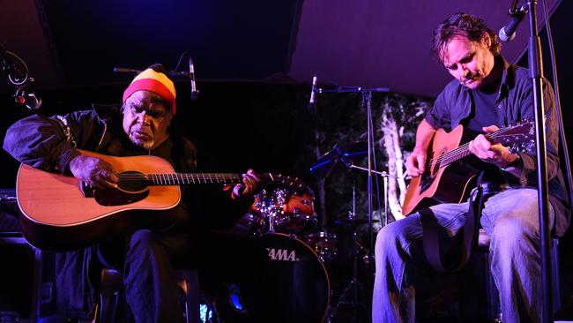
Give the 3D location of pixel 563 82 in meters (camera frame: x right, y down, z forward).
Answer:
(3.20, -0.91, 5.30)

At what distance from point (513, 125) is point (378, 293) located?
123cm

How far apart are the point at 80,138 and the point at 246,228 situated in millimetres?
1921

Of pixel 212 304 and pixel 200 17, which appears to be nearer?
pixel 212 304

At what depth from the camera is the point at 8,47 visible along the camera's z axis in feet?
17.1

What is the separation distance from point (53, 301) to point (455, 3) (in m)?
4.79

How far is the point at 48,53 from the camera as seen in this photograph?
5.50 metres

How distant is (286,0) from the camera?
5340 millimetres

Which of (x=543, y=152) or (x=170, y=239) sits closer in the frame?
(x=543, y=152)

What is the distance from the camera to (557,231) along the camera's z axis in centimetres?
240

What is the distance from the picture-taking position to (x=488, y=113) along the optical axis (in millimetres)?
2840

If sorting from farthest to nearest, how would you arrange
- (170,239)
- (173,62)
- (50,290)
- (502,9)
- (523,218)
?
1. (173,62)
2. (502,9)
3. (50,290)
4. (170,239)
5. (523,218)

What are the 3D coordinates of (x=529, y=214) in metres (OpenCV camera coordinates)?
(1.23, 0.27, 2.33)

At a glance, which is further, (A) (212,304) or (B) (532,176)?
(A) (212,304)

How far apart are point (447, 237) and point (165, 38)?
14.1 ft

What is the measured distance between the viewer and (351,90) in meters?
5.11

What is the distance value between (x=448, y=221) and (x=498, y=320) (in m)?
1.60

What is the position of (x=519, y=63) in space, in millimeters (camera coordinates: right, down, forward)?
(2757, -1152, 5426)

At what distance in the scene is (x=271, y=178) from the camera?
3.45 meters

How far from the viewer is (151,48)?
5.78 m

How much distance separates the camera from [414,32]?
5438mm

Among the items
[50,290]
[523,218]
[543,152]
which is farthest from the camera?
[50,290]

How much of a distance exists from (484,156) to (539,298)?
737 mm
